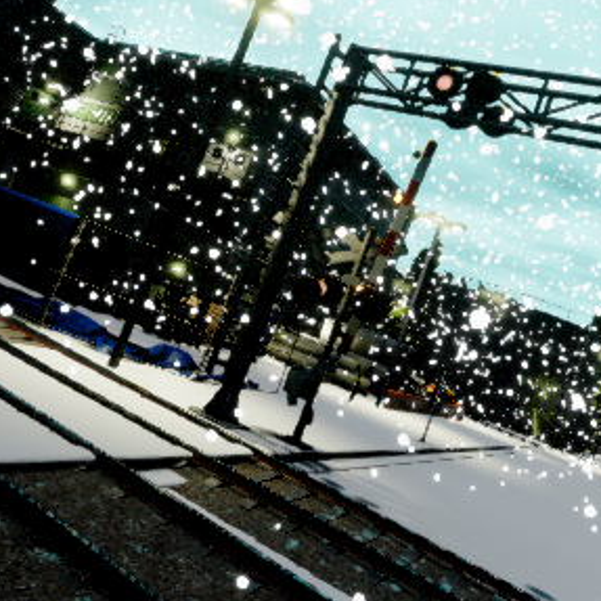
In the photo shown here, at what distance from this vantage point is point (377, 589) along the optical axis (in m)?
9.18

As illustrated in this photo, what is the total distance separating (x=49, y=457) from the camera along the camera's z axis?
813 cm

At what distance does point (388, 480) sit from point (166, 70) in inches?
1122

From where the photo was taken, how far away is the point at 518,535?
17421 mm

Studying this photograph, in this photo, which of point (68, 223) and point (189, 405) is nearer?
point (189, 405)

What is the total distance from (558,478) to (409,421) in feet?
35.3

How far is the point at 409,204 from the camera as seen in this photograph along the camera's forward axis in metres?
15.3

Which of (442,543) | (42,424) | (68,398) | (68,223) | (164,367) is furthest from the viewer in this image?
(164,367)

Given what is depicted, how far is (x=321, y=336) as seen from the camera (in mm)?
46380

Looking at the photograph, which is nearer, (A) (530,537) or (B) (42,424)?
(B) (42,424)

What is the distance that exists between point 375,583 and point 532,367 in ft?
211

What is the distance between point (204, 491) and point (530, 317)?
64608mm

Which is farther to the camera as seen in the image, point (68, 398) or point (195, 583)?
point (68, 398)

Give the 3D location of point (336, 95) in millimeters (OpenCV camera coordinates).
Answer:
(786, -4716, 14791)

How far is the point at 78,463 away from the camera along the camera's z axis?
861 centimetres

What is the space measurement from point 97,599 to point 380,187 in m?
45.5

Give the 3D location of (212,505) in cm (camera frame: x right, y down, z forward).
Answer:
(-127, 278, 985)

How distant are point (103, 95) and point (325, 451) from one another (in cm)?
3266

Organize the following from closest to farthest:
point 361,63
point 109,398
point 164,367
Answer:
point 109,398 → point 361,63 → point 164,367

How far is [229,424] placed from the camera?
47.6ft

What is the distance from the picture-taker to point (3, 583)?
5582mm

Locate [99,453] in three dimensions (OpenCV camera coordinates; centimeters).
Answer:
(-261, 190, 885)

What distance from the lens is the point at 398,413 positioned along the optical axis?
35592 millimetres
